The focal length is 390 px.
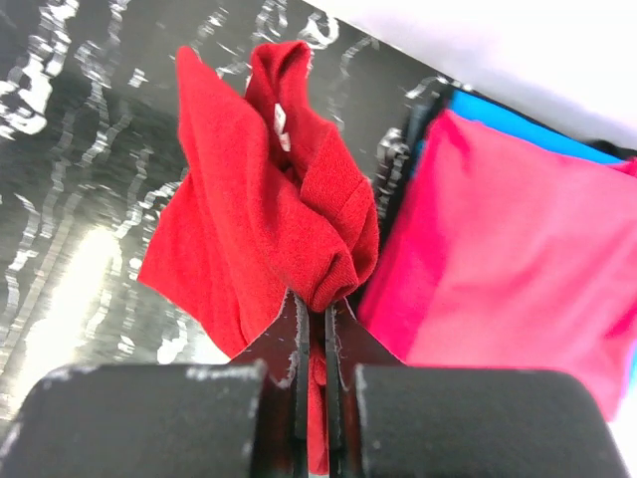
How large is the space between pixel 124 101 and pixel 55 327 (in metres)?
0.208

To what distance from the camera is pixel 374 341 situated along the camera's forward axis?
92 mm

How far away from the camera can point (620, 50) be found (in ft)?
0.868

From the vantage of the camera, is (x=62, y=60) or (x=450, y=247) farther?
(x=62, y=60)

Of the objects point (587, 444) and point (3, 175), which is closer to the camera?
point (587, 444)

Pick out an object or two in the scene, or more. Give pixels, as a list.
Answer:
- red shirt (249, 199)

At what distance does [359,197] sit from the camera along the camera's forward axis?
0.138m

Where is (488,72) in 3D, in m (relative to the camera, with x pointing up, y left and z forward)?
(0.155, -0.150, 0.349)

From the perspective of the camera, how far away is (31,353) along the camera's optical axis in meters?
0.336

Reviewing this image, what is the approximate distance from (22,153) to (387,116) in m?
0.326

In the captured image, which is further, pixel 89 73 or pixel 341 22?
pixel 341 22

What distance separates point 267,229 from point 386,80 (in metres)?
0.293

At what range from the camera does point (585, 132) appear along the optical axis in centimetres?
37.2

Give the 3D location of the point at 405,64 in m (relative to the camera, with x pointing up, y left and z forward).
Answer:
(0.173, -0.080, 0.374)

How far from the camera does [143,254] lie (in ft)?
1.135

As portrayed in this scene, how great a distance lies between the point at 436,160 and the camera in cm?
29.2

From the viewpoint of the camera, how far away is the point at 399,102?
0.374m

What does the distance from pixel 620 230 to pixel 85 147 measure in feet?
1.473
